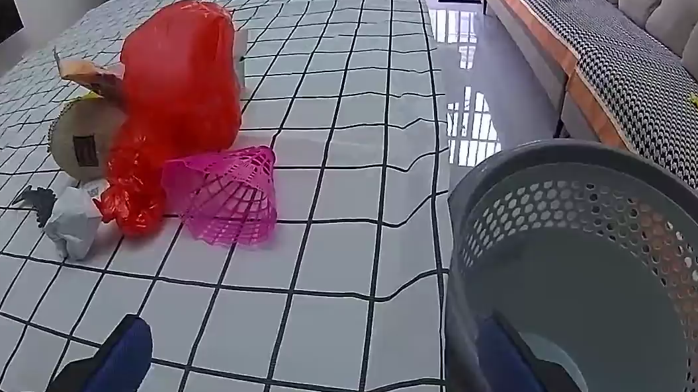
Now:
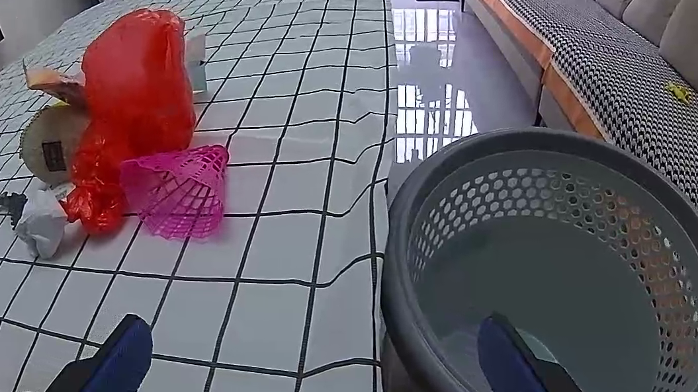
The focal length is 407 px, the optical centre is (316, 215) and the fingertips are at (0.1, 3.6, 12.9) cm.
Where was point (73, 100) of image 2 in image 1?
[109, 93]
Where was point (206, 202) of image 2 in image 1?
[252, 206]
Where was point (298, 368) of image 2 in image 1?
[359, 386]
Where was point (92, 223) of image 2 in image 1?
[129, 224]
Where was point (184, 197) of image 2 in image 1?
[228, 200]
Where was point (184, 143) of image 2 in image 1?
[227, 143]
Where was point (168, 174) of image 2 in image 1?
[211, 175]
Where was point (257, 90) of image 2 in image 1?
[298, 89]
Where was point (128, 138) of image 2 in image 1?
[170, 136]
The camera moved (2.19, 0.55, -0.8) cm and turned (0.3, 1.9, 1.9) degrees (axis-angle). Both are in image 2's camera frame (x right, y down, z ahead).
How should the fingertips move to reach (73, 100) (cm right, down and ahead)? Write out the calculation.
Same point in image 1: (109, 93)
Lens distortion: too large to triangulate
Depth by eye ~ 24.8 cm
Right of the camera ~ -17.5 cm
Down from the camera ~ -8.3 cm
Offset = (right, down, depth) - fingertips = (-17.5, -8.3, 24.8) - (0.1, 3.6, 12.9) = (-17.6, -11.9, 11.9) cm
Would the fingertips close on that exact spot? no
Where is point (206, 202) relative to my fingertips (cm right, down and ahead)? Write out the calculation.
Same point in image 1: (252, 206)
Lens distortion: too large to triangulate
Depth by eye ~ 22.6 cm
Right of the camera ~ -6.3 cm
Down from the camera ~ -0.7 cm
Offset = (right, down, depth) - fingertips = (-6.3, -0.7, 22.6) - (0.1, 3.6, 12.9) = (-6.4, -4.3, 9.7) cm
Would the fingertips close on that exact spot? no
